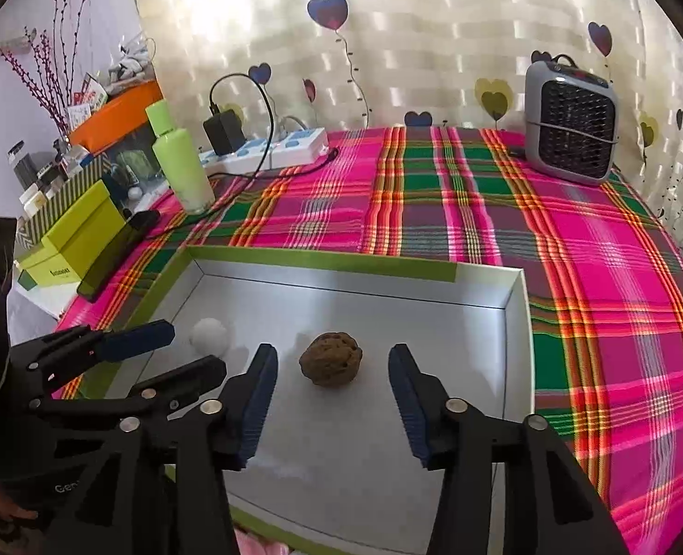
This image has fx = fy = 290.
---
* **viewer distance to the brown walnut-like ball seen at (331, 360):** 0.132 m
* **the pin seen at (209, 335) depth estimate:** 0.163 m
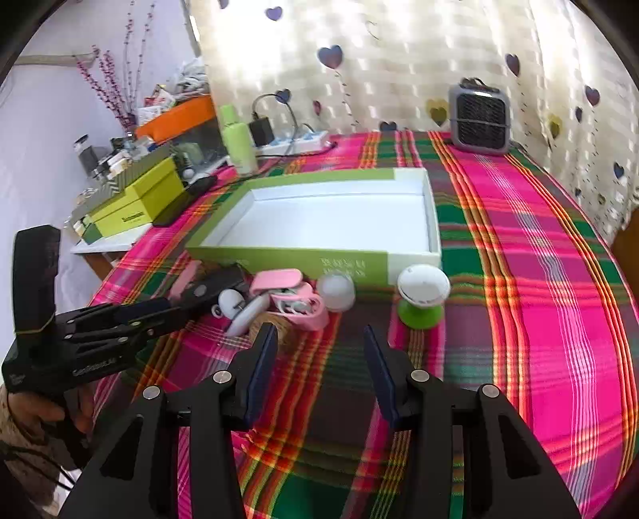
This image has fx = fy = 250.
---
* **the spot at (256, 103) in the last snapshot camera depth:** 0.572 m
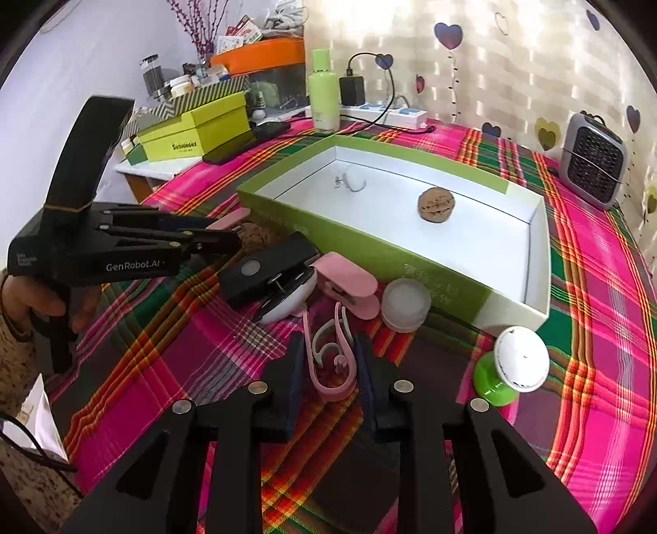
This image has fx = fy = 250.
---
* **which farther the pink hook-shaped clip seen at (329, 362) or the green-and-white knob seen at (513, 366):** the pink hook-shaped clip
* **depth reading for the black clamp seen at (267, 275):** 0.150 m
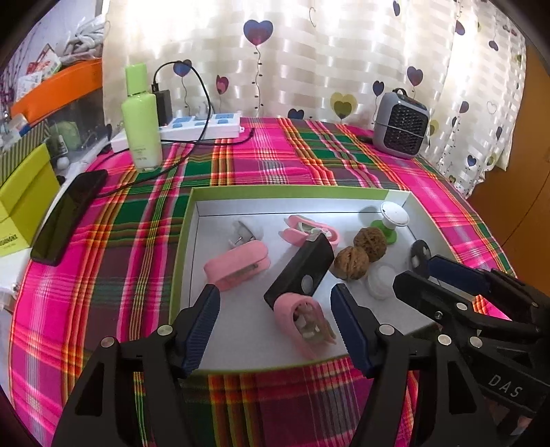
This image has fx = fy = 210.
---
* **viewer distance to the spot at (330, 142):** 0.363 m
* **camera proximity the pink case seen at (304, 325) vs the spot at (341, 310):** the spot at (341, 310)
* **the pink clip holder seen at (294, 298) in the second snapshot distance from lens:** 0.179 m
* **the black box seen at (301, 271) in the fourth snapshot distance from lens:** 0.142 m
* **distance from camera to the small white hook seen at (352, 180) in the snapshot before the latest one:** 0.252 m
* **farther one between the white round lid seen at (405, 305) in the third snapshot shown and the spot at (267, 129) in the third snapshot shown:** the spot at (267, 129) in the third snapshot shown
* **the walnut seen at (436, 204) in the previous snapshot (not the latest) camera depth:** 0.182 m
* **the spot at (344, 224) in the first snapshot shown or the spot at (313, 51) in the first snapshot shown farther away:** the spot at (313, 51) in the first snapshot shown
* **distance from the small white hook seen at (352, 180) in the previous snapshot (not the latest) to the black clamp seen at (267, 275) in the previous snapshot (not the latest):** 0.157 m
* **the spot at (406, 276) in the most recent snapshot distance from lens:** 0.106 m
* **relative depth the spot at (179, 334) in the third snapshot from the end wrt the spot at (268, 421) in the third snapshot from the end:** 0.065 m
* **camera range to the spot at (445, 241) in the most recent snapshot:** 0.163 m
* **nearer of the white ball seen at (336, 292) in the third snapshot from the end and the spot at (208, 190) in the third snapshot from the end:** the white ball seen at (336, 292) in the third snapshot from the end
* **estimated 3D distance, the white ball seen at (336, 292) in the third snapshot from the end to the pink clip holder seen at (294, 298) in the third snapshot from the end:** 0.032 m
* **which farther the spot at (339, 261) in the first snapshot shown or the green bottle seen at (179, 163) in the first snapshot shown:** the green bottle seen at (179, 163) in the first snapshot shown
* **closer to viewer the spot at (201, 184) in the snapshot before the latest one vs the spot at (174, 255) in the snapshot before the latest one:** the spot at (174, 255) in the snapshot before the latest one
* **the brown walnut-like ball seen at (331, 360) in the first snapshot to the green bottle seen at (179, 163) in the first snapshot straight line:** 0.289 m
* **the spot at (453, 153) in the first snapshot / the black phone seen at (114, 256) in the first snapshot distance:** 0.452 m
